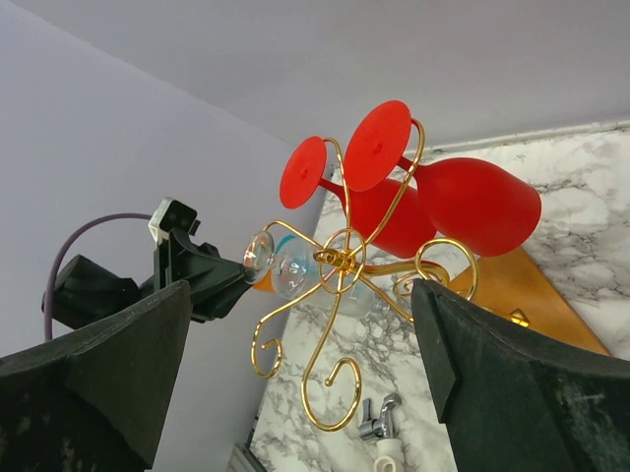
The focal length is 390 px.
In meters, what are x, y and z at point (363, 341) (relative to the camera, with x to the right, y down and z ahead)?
(0.085, 0.192, 0.720)

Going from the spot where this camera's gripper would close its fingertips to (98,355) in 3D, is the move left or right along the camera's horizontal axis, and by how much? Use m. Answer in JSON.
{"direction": "left", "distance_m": 0.044}

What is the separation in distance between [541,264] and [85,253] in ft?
2.573

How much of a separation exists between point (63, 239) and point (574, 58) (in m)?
0.848

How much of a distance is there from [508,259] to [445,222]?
0.237m

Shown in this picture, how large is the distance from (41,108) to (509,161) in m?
0.811

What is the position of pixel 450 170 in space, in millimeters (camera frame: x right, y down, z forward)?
(115, -60, 336)

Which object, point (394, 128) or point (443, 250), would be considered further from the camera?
point (443, 250)

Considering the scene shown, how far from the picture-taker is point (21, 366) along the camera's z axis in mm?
72

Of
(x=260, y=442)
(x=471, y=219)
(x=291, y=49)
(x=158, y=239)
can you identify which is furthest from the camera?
(x=260, y=442)

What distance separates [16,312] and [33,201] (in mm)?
203

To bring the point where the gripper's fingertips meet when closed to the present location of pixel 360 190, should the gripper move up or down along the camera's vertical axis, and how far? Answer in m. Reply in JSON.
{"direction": "up", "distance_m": 0.057}

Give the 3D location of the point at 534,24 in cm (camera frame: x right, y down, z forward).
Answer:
(23.0, -22.9, 40.6)

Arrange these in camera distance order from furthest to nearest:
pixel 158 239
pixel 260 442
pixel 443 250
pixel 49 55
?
pixel 260 442 → pixel 49 55 → pixel 443 250 → pixel 158 239

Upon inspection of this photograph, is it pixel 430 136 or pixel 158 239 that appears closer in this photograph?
pixel 158 239

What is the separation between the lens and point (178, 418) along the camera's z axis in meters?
0.860

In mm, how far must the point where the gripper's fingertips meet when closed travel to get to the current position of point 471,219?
237

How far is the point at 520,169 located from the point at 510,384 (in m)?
0.586

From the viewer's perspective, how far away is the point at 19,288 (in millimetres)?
685

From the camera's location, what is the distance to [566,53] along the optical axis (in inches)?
16.93

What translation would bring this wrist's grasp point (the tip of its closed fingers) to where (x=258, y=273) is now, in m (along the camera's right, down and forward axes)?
(-0.053, 0.015, 0.234)

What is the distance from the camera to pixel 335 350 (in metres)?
0.774

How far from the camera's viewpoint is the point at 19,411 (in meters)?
0.064

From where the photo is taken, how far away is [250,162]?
0.918 metres

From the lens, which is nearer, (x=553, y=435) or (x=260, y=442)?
(x=553, y=435)

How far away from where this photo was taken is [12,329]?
684mm

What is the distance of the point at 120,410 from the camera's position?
96 mm
